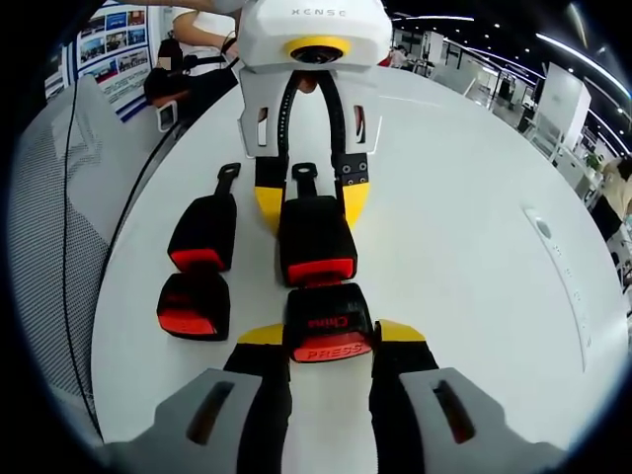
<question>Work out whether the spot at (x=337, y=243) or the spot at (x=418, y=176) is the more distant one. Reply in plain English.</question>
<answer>The spot at (x=418, y=176) is the farther one.</answer>
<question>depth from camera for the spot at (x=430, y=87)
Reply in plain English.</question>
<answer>It's 0.667 meters away.</answer>
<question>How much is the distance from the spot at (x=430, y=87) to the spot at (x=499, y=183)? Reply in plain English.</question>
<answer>The distance is about 0.720 meters.</answer>
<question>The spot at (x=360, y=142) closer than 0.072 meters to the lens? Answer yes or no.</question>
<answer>No</answer>
